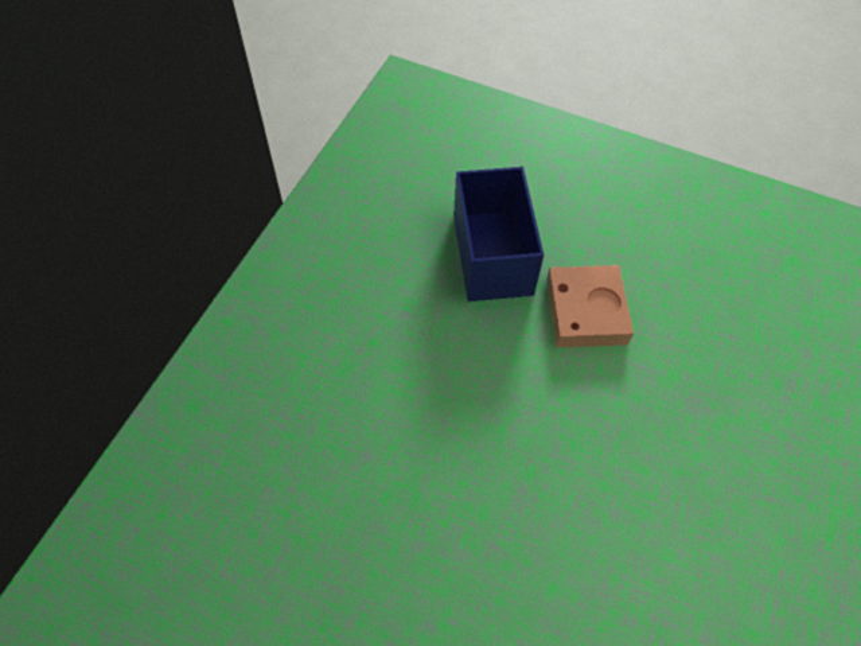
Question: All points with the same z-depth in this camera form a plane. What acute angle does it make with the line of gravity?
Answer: 60°.

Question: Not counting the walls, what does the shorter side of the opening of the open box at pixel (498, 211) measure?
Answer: 68 mm.

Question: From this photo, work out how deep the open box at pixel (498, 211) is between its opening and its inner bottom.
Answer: 73 mm.

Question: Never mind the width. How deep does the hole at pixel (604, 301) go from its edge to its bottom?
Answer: 5 mm.

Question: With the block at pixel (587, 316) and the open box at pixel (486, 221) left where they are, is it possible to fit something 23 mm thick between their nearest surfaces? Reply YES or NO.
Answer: NO.

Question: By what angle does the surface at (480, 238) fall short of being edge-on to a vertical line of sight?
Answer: 90°.

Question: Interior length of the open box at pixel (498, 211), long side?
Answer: 113 mm.

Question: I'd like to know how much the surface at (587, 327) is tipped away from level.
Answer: 1°.

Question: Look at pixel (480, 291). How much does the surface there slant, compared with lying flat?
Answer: 90°.

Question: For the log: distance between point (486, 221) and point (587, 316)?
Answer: 173 mm.

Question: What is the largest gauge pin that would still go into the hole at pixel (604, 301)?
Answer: 36 mm.

